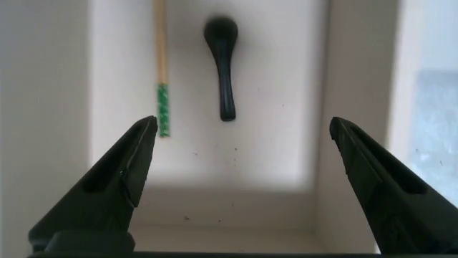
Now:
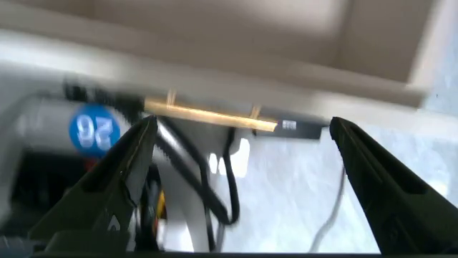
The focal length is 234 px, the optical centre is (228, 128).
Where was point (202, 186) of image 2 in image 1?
out of view
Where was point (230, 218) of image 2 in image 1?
out of view
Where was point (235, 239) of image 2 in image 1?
out of view
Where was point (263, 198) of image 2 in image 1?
out of view
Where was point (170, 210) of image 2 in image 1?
out of view
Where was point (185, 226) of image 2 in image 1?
out of view
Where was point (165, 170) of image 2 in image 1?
out of view
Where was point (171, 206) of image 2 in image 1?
out of view
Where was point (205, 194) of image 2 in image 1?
out of view
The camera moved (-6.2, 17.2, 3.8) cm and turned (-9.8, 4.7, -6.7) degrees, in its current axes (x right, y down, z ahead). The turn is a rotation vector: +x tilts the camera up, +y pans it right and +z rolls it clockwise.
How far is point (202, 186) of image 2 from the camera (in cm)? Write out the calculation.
Same point in image 1: out of view, so can't triangulate
Depth by eye ≈ 53.8 cm
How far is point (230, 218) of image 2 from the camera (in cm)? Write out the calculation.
Same point in image 1: out of view, so can't triangulate
Depth by eye ≈ 58.9 cm
